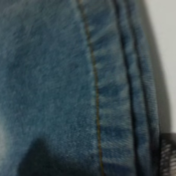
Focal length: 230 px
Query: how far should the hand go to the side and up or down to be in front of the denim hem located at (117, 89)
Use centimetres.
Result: right by 2.2, up by 3.2
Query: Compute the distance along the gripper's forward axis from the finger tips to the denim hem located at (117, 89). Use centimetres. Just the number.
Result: 0.5
